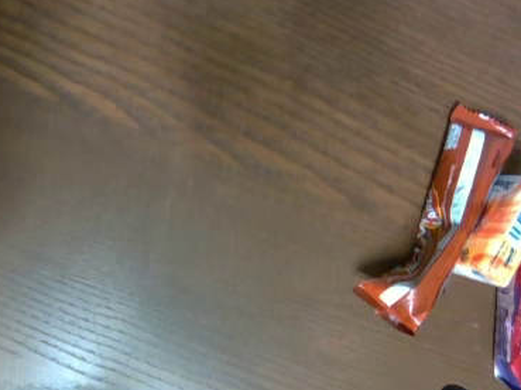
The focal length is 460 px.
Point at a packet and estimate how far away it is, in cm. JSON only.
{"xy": [401, 294], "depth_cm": 31.2}
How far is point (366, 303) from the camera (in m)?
0.347
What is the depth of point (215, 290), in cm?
33.8
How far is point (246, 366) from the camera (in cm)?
34.5
